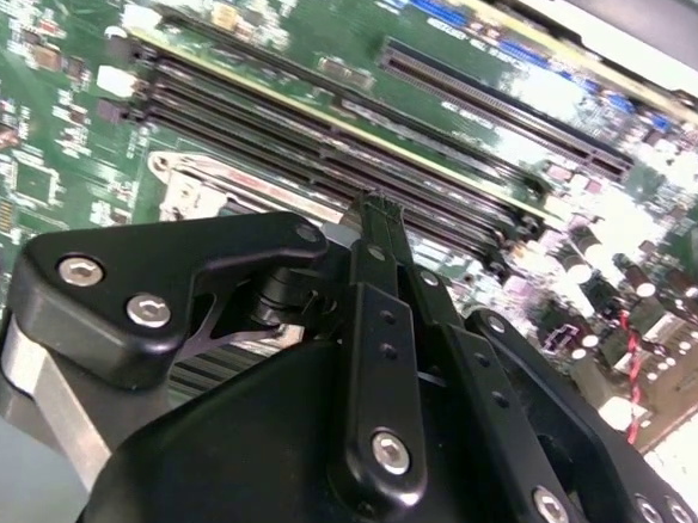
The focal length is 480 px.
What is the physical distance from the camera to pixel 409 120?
158 mm

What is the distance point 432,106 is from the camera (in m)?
0.16

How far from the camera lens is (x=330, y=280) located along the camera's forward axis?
11.4 centimetres

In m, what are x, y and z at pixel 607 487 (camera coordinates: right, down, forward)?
(0.047, 0.041, 0.088)

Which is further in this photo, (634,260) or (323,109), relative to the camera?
(634,260)

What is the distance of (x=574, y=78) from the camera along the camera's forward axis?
15.0 cm

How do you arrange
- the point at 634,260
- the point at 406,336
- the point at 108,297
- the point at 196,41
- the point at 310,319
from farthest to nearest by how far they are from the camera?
1. the point at 634,260
2. the point at 196,41
3. the point at 310,319
4. the point at 406,336
5. the point at 108,297

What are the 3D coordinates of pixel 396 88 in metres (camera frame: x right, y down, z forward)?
(0.015, -0.056, 0.154)

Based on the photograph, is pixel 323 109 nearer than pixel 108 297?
No

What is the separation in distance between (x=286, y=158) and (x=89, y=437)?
118 mm

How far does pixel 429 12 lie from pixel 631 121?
7.6 cm

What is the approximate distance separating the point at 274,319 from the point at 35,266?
53 mm

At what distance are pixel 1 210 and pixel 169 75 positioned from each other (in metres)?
0.10

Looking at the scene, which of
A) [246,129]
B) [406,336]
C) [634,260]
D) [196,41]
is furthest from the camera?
[634,260]

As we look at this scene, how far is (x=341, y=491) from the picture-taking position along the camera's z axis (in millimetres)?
63

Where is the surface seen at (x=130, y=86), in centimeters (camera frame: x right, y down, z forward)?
(-6.7, -5.4, 14.2)

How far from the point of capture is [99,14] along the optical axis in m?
0.15

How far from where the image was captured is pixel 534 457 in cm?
7.7

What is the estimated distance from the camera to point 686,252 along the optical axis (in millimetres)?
181

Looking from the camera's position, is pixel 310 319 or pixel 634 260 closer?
pixel 310 319

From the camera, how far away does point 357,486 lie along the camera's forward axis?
61 millimetres
